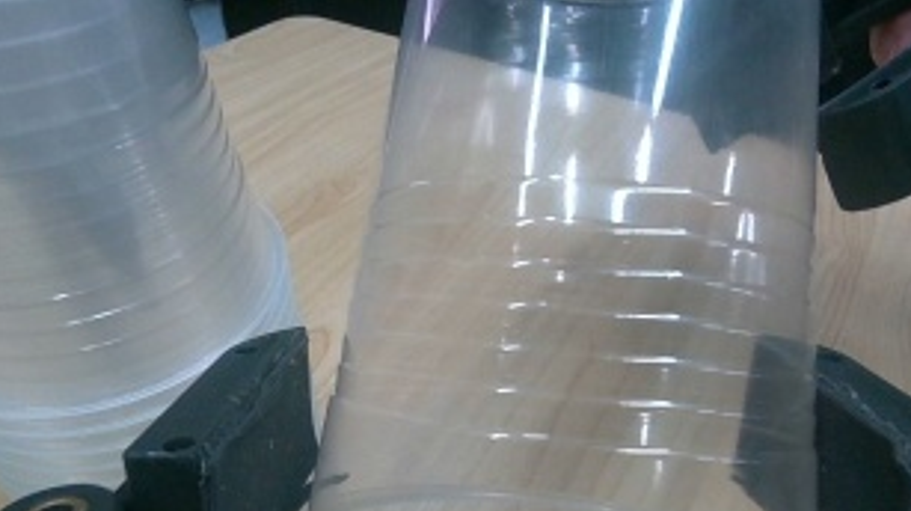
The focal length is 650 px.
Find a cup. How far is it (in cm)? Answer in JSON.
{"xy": [553, 188], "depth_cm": 7.1}
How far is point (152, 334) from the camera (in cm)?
10.7
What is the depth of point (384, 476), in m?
0.075
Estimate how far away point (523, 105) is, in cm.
7.2
